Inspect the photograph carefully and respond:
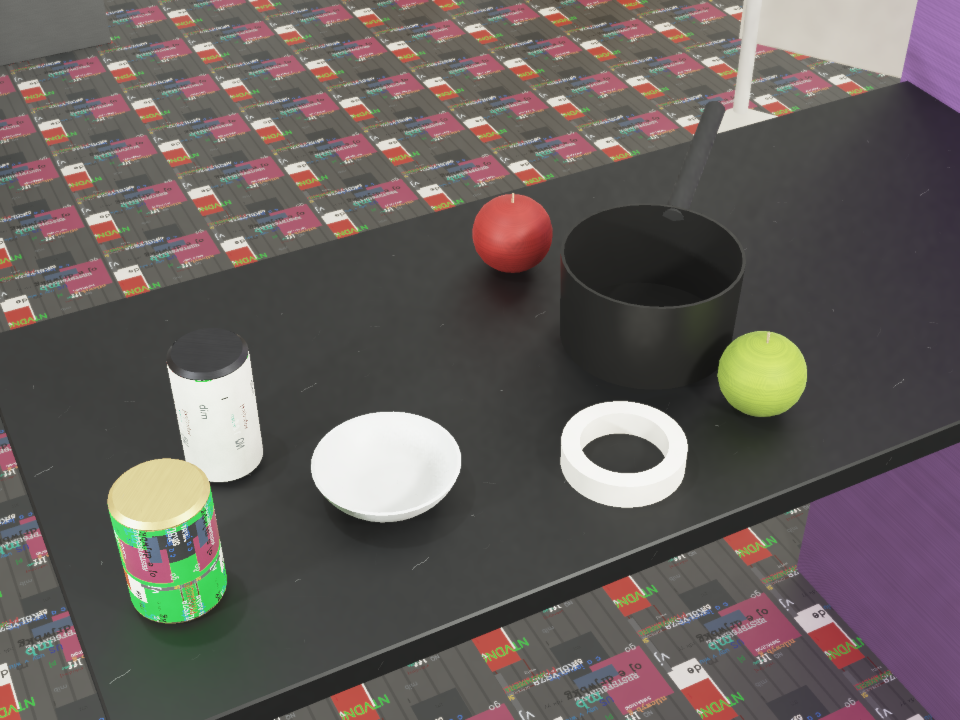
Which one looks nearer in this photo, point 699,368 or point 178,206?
point 699,368

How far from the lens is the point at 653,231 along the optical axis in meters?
1.328

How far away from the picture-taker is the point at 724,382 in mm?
1192

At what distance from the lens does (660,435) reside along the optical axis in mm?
1172

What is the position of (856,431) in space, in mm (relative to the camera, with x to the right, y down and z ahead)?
(334, 63, 1199)

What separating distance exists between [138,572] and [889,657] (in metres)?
1.470

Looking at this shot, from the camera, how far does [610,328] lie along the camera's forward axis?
1211 mm

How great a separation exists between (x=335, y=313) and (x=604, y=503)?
0.362 meters

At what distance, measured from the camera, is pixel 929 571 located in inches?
77.33

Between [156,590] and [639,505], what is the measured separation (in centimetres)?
39.6

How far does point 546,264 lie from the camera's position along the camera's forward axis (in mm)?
1399

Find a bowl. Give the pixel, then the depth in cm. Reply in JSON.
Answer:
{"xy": [386, 466], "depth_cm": 116.1}

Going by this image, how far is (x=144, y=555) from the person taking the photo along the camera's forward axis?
982mm

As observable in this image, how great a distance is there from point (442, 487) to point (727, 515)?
238mm

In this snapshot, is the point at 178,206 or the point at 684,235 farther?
the point at 178,206

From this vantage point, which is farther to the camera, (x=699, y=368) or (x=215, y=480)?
(x=699, y=368)

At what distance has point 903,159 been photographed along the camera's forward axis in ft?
5.112

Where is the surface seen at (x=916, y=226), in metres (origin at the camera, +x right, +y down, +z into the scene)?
(0.468, -0.143, 1.451)
